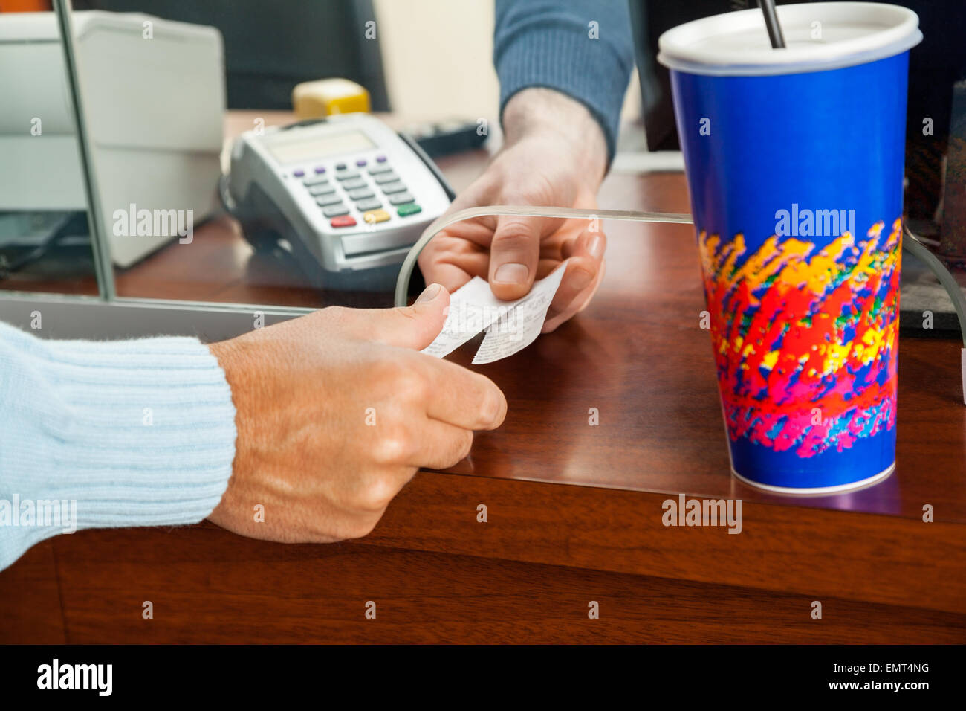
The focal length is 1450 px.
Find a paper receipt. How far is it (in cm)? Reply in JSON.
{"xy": [495, 319], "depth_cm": 63.0}
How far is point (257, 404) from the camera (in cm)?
54.9
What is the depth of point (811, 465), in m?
0.513
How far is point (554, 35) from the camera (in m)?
0.799
